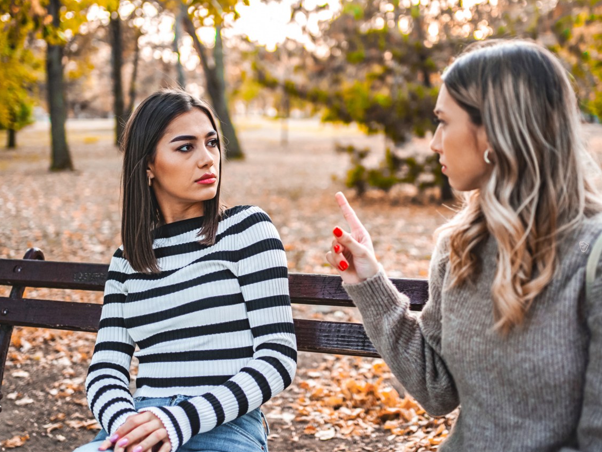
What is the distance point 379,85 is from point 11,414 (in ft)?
30.6

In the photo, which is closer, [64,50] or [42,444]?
[42,444]

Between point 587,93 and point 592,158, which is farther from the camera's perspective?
point 587,93

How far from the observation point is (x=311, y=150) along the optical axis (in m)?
32.4

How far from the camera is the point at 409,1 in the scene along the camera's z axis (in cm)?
1097

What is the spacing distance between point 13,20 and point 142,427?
496 cm

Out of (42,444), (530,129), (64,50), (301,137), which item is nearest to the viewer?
(530,129)

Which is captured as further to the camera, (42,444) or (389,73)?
(389,73)

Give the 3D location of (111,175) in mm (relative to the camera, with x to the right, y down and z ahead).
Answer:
(-5121, -1375, 16535)

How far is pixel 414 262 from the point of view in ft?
24.3

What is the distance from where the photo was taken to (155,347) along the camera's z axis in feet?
7.37

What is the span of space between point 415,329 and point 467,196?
45 cm

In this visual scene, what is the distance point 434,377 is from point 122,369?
116 centimetres

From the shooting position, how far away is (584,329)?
1.56m

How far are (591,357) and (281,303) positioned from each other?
103cm

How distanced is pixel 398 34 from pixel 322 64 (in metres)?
1.66

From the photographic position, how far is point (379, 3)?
1113 cm

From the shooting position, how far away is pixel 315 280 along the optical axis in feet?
8.35

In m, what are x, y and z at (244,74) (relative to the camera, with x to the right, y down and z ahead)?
(-0.95, -2.58, 10.41)

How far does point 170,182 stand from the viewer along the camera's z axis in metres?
2.37

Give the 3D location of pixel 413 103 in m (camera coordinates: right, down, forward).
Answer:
(2.04, -2.22, 11.09)

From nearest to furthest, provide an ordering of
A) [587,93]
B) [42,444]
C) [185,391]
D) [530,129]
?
[530,129]
[185,391]
[42,444]
[587,93]

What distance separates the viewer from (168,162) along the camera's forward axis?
7.68 ft
